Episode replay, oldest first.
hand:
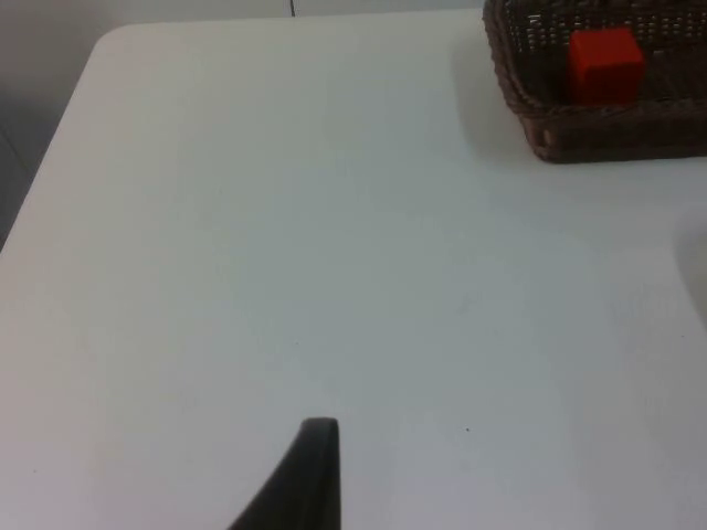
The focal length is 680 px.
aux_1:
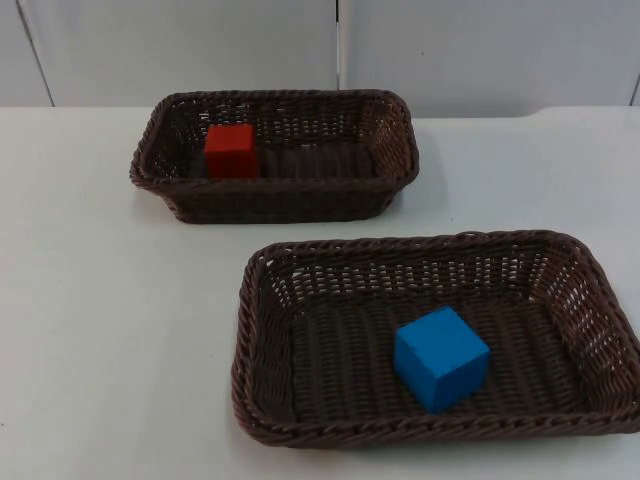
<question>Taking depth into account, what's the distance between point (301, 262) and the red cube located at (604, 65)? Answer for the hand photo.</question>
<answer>29.1 centimetres</answer>
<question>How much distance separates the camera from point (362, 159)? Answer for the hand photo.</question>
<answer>59.8 centimetres</answer>
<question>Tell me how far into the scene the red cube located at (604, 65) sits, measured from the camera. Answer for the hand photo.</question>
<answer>55.0 centimetres</answer>
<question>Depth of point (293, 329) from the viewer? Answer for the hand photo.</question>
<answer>48.5 centimetres</answer>
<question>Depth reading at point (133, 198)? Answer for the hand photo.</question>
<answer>58.1 centimetres</answer>
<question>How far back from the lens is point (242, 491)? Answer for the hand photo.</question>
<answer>41.0 centimetres</answer>
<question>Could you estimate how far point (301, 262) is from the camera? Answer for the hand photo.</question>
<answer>52.5 centimetres</answer>
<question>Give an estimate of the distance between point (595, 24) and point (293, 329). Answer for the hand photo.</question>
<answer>41.0 centimetres</answer>
